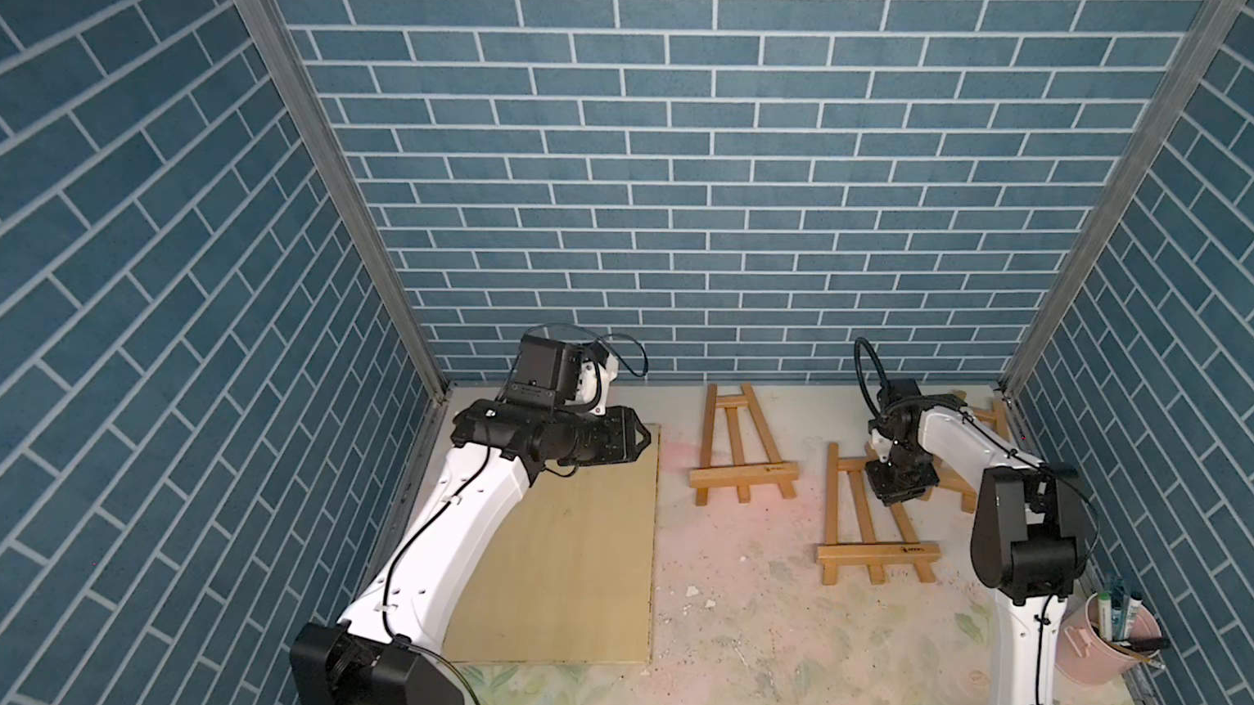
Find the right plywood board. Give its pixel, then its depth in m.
(567, 577), 0.940 m
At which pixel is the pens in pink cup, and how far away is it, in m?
(1118, 608), 0.824 m
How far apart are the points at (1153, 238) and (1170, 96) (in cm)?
18.6
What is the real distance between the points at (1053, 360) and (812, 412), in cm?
46.3
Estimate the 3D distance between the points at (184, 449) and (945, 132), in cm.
105.3
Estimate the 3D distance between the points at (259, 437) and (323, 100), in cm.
48.3
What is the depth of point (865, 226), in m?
1.001
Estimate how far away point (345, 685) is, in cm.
43.6
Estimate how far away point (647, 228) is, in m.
1.003
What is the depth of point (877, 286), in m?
1.091
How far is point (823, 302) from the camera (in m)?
1.113
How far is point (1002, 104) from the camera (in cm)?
85.6
